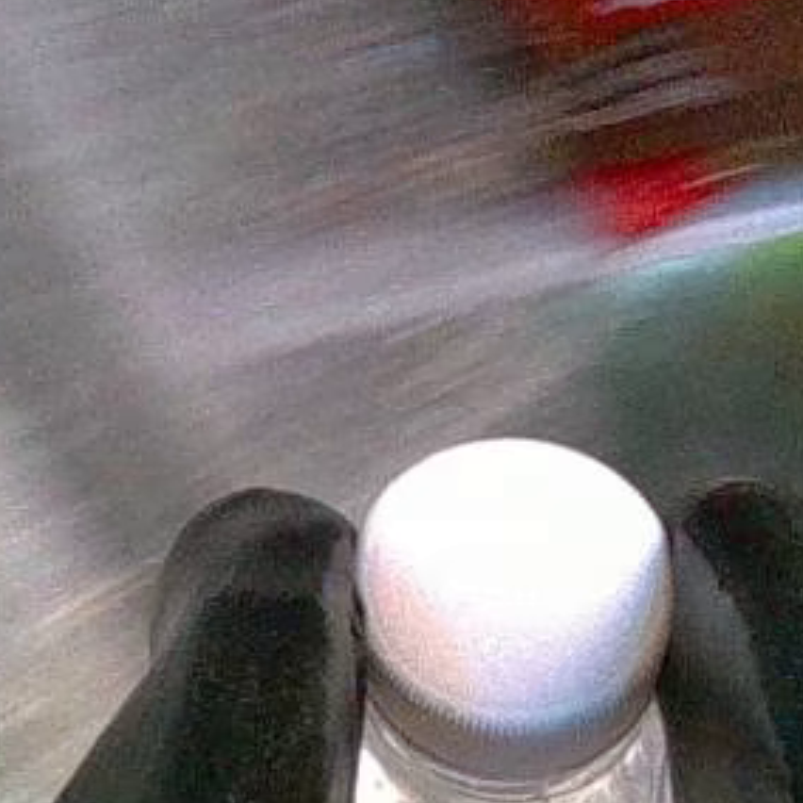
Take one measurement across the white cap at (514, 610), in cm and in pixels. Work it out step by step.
Real size: about 2.8 cm
Edges: (514, 439), (514, 778)
Size in the image = 778 - 439 = 339 px
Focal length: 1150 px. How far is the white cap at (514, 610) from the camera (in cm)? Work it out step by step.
Depth = focal length * real size / size in the image = 1150 * 2.8 / 339 = 9.5 cm
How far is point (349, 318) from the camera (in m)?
0.234
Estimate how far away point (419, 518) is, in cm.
9.3
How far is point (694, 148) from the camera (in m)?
0.245
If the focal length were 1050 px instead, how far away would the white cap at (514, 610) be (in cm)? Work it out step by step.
Depth = focal length * real size / size in the image = 1050 * 2.8 / 339 = 8.7 cm
